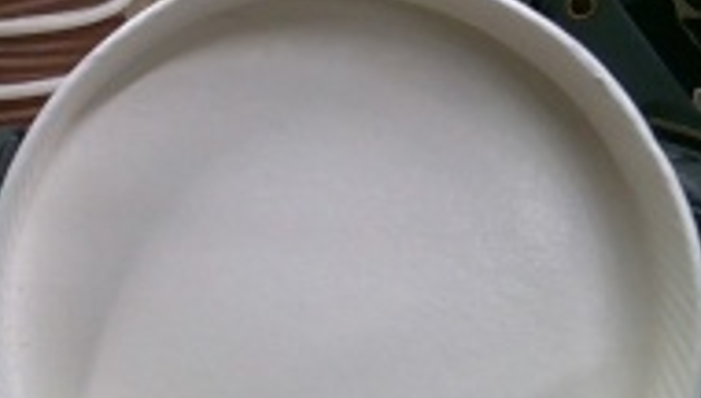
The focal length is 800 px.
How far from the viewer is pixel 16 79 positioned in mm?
185

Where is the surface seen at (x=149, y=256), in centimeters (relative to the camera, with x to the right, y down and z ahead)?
(-2.2, 0.6, 8.5)

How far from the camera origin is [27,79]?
0.613ft

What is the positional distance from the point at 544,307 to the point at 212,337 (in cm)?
3.4

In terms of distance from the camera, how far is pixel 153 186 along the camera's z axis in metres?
0.086

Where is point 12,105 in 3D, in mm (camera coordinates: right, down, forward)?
(-83, -23, 187)

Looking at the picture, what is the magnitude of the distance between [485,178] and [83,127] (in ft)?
0.144

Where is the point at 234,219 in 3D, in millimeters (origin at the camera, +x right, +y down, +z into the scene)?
(-13, 2, 87)

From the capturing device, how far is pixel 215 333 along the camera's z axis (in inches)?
3.32

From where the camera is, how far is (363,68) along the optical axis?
0.090m

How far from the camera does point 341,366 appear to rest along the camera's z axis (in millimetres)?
85

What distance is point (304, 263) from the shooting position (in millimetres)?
86

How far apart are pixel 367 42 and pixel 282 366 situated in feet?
0.119

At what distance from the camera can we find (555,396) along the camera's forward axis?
0.278ft

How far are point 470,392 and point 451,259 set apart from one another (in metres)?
0.014

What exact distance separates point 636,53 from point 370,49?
0.070 meters

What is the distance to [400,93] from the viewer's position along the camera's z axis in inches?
3.53

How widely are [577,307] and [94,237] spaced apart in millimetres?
51
